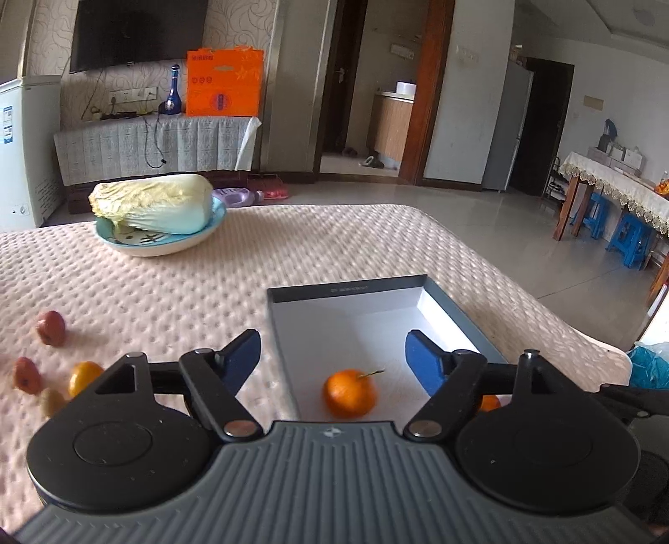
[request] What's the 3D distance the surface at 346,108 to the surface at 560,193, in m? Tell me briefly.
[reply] Looks like 2.90 meters.
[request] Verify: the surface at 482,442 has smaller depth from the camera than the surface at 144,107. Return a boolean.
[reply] true
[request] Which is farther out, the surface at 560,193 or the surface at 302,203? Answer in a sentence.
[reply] That would be the surface at 560,193.
